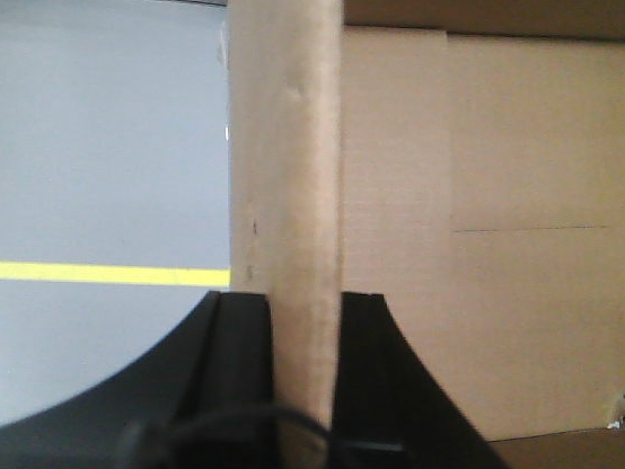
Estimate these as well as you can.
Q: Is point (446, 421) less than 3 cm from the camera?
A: no
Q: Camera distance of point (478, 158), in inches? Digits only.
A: 14.1
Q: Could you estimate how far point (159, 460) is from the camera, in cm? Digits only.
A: 6.2
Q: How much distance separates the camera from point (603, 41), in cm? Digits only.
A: 39.1
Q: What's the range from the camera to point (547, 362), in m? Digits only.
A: 0.362
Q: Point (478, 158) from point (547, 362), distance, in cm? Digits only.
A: 13.4
